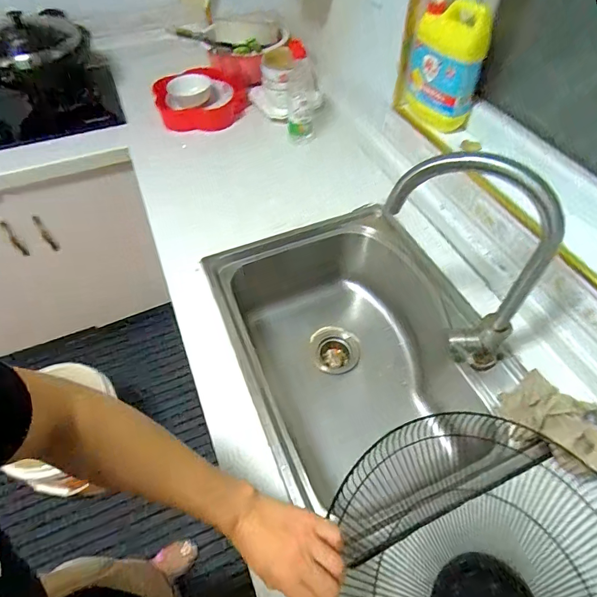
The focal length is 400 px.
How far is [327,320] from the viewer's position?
3.326ft

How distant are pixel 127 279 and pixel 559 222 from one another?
1.220m

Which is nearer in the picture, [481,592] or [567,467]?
[481,592]

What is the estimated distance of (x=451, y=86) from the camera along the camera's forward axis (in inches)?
29.26

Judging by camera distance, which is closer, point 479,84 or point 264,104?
point 479,84

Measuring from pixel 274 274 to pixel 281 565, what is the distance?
583 millimetres

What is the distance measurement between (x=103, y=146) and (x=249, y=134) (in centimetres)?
38.2

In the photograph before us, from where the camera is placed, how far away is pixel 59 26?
109.8cm

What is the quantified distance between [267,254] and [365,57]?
29.66 inches

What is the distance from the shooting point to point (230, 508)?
1.395 feet

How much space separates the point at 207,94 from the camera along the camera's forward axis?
44.29 inches

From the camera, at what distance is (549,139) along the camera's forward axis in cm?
79.2

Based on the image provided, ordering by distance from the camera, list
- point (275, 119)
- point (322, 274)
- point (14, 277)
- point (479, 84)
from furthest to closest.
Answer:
point (14, 277), point (275, 119), point (322, 274), point (479, 84)

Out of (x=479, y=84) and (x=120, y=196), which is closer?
(x=479, y=84)

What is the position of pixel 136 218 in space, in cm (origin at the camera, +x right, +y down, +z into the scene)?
(-49.3, -24.4, 122.3)

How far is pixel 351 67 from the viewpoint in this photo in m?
1.218

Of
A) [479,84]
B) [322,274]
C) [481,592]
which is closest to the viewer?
[481,592]

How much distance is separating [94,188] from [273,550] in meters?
1.042

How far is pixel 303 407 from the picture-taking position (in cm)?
82.9

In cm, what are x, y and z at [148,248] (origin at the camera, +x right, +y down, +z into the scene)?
(-48.6, -16.3, 131.5)

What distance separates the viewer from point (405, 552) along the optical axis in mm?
526

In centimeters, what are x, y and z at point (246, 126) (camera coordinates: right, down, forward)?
(-14.3, -47.5, 109.6)

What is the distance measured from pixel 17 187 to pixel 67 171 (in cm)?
12.8
